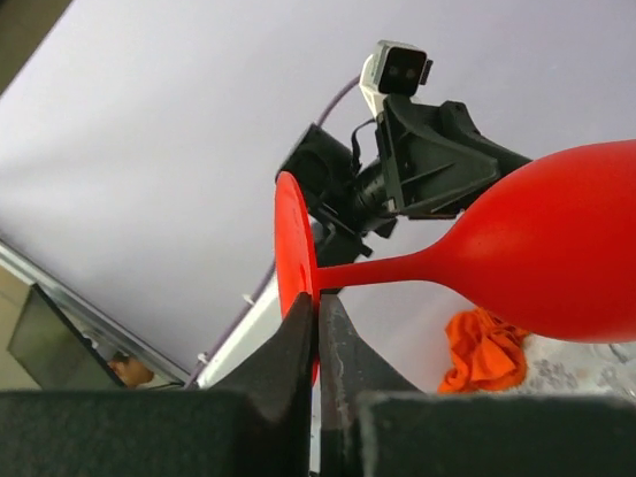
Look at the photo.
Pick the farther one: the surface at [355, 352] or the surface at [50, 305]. My answer is the surface at [50, 305].
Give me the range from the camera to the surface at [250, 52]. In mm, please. The depth is 796 mm.
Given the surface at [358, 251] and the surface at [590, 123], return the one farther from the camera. The more distant is the surface at [590, 123].
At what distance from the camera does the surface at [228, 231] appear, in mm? 860 mm or so.
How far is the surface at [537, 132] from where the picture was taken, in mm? 846 mm from the camera.
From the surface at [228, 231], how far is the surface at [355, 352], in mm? They're about 783 mm apart.
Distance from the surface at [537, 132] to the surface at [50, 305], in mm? It's about 819 mm.
